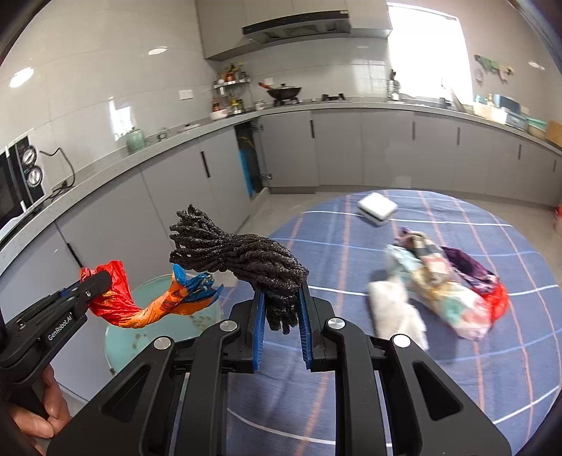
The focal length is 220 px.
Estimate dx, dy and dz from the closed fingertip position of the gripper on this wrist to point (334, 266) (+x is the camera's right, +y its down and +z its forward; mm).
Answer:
(79, 15, 172)

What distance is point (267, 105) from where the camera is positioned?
1.747m

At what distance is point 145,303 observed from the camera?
0.342m

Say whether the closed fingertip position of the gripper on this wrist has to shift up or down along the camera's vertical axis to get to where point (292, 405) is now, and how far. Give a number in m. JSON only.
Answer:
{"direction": "down", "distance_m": 0.120}

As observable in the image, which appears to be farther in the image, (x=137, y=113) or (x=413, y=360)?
(x=137, y=113)

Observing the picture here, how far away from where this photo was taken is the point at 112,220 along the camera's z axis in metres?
0.580

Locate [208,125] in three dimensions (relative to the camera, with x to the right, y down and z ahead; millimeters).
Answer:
(-368, -557, 1011)

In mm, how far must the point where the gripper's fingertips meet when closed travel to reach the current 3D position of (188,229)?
75

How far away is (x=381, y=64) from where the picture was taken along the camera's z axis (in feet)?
4.754

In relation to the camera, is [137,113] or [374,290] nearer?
[374,290]

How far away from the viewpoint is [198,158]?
1.006 m

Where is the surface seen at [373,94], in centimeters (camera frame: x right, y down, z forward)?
(93.1, -132.7, 166.0)

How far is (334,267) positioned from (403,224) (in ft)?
0.578

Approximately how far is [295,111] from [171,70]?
1.112 metres

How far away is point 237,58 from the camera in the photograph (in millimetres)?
1764

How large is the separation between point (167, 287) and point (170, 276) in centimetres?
2.8

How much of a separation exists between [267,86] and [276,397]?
1855mm

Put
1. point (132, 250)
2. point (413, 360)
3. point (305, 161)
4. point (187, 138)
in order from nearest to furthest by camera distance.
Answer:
point (413, 360) < point (132, 250) < point (187, 138) < point (305, 161)

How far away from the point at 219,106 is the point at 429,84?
7.053 feet

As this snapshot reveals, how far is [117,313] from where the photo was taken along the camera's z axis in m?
0.147

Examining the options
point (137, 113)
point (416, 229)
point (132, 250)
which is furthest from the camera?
point (137, 113)

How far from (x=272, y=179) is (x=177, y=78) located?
1273 millimetres

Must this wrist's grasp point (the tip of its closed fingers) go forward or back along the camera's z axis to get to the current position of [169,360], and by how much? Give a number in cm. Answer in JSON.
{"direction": "back", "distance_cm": 7.4}

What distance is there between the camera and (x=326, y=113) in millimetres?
1453

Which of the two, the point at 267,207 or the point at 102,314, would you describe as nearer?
the point at 102,314

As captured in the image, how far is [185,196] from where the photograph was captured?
94.7 centimetres

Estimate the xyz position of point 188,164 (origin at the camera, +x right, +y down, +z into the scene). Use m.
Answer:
(-0.427, -0.314, 0.939)
